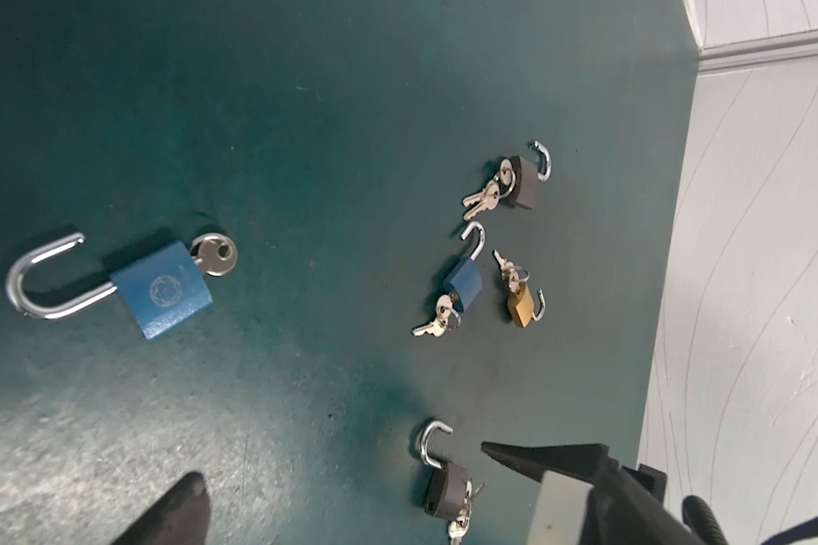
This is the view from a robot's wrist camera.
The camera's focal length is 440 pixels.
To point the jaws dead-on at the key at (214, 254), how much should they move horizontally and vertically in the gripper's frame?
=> Left: 69 millimeters, then up: 12 millimeters.
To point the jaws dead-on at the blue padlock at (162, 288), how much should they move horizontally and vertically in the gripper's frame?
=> Left: 79 millimeters, then up: 11 millimeters.
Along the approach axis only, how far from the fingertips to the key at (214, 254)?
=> Approximately 87 millimeters.
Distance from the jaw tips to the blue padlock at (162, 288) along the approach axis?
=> Approximately 66 millimeters.
